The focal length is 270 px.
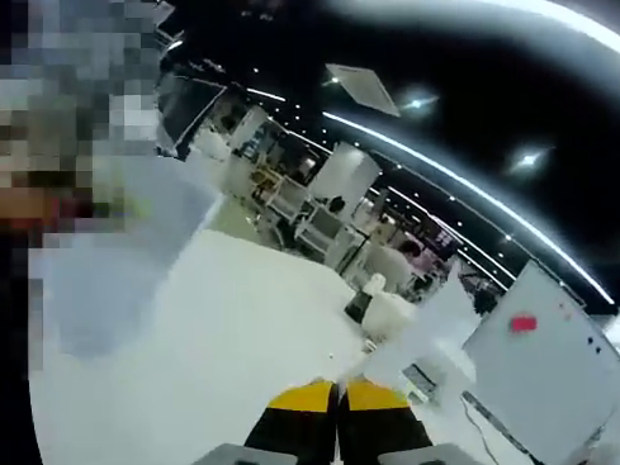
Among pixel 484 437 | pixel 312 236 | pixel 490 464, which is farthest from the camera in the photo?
pixel 312 236

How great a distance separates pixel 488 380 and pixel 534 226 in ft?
11.794

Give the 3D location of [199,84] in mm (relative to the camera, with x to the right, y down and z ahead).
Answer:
(-417, -556, 820)

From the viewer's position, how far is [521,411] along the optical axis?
0.643 m

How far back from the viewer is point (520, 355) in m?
0.734

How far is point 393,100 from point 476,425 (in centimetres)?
337.8

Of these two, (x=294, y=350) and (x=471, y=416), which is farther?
(x=471, y=416)

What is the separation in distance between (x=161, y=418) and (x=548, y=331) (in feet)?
4.056

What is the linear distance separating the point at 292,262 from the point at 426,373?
25.26 inches

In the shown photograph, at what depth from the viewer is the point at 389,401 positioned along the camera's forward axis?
0.268 ft

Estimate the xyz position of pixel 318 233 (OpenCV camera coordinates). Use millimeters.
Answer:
(110, 15, 3336)

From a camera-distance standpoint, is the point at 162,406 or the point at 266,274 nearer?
the point at 162,406

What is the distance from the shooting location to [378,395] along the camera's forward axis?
3.35 inches

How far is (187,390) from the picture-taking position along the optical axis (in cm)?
27.8

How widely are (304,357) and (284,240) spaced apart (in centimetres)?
326.5

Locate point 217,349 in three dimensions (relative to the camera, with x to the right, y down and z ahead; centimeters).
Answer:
(-15.7, 18.7, 39.2)

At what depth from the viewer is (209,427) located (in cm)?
24.5

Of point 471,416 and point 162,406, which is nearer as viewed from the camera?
point 162,406

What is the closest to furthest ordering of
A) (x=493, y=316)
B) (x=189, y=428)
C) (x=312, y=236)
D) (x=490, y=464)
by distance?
(x=189, y=428), (x=490, y=464), (x=493, y=316), (x=312, y=236)

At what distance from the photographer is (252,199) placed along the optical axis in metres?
4.757

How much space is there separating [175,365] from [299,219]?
3.465 m

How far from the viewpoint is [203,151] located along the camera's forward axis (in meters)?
2.000

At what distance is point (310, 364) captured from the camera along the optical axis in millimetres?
506
